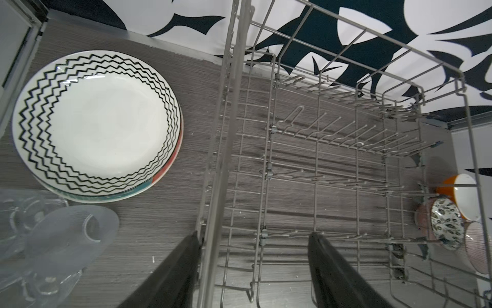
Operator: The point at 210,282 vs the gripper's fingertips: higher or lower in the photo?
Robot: The point at 210,282 is lower in the photo.
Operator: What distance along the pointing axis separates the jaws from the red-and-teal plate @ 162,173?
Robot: Approx. 16.4cm.
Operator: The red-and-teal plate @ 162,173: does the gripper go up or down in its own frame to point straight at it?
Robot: Go down.
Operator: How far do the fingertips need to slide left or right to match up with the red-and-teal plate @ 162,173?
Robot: I'd say 14.0cm left.
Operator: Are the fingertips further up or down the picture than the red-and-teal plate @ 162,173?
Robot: The fingertips are further down in the picture.
